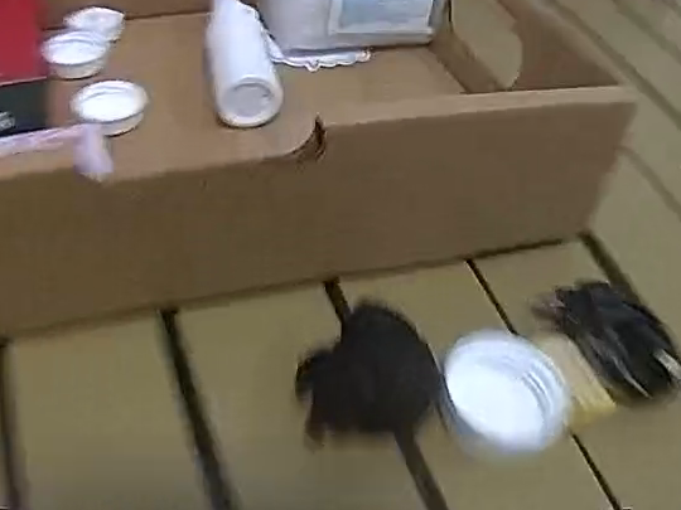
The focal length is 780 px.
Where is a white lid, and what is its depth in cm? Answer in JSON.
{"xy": [505, 389], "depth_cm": 22.9}
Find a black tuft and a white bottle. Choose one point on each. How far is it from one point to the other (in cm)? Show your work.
Black tuft: pixel (366, 377), depth ≈ 21.6 cm
White bottle: pixel (240, 74), depth ≈ 30.8 cm
Difference in the image plane ≈ 12.3 cm
Depth difference = 30.8 − 21.6 = 9.2 cm
Straight-line distance = √(difference in the image plane² + depth difference²) = √(12.3² + 9.2²) = 15.4 cm
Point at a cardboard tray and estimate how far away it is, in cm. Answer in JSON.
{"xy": [189, 226], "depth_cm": 22.9}
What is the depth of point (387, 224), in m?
0.26
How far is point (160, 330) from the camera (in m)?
0.25
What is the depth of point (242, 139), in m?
0.32
